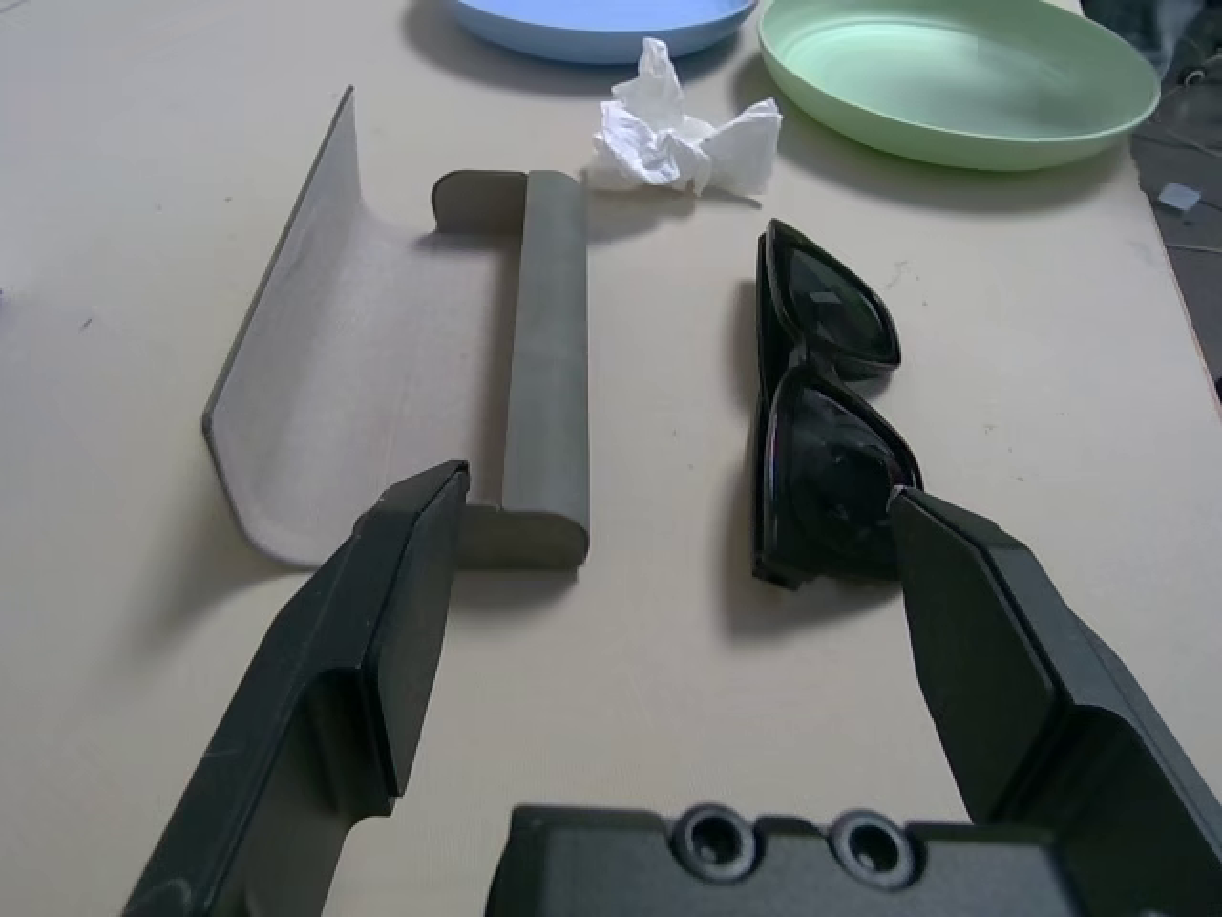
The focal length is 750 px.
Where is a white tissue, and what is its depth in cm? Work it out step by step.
Pixel: (646, 144)
Opposite edges: (602, 108), (775, 149)
Size in pixels = √((775 - 602)² + (149 - 108)²) = 178 px
Physical size ≈ 7.5 cm
Distance = focal length × physical size / size in pixels = 750 × 7.5 / 178 = 31.6 cm
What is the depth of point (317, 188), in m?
0.220
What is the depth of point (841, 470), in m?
0.211
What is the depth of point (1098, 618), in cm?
20.1
